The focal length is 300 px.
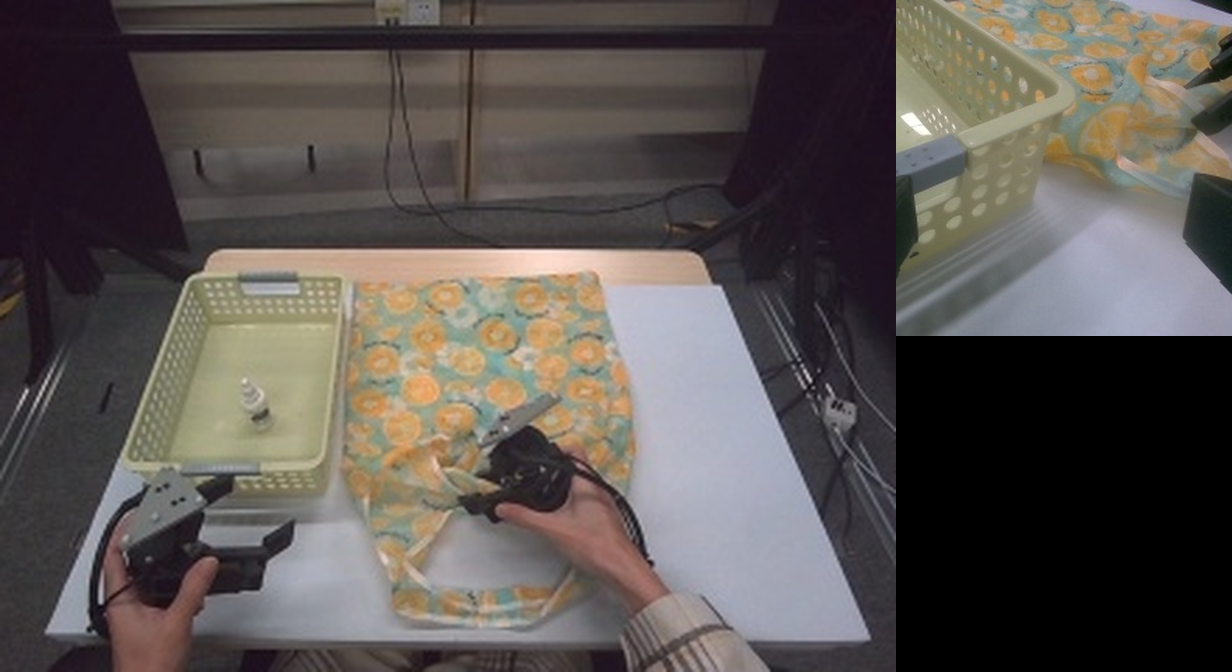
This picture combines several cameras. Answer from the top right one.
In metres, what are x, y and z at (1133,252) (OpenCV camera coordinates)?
(0.041, 0.051, 0.191)

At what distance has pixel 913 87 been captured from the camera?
0.27 metres

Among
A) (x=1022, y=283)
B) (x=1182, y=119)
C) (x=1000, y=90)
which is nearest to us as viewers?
(x=1022, y=283)

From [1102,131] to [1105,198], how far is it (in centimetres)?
4.6

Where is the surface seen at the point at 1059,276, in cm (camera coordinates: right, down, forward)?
(-0.3, 6.0, 17.0)

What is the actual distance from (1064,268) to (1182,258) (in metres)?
0.07

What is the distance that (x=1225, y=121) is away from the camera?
0.26m

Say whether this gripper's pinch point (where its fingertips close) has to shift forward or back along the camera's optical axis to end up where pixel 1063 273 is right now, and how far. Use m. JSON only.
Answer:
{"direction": "forward", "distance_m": 0.057}

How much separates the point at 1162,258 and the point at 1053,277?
69mm

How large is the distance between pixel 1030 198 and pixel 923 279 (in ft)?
0.25

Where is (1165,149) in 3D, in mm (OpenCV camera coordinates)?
(74, -14, 238)

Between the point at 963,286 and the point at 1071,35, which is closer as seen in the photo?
the point at 963,286

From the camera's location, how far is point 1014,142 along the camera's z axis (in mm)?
139

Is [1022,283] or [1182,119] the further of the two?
[1182,119]

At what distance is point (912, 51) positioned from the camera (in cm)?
27.4

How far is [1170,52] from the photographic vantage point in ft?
1.31

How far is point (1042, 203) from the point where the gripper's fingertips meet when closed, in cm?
9.1

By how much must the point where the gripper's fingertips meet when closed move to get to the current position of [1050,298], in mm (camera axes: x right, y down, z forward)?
(-1, 61, 46)

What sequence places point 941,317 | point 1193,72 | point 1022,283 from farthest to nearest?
point 1193,72
point 1022,283
point 941,317

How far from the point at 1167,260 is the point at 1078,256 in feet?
0.18

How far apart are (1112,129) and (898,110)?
17.7cm

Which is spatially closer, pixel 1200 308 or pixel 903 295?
pixel 903 295

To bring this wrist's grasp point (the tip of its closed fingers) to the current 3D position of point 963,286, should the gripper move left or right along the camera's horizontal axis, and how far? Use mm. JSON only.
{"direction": "left", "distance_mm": 46}

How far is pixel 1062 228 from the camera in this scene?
193mm

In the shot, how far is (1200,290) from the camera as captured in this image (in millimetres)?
182

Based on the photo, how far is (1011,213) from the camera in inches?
7.61

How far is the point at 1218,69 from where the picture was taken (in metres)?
0.30
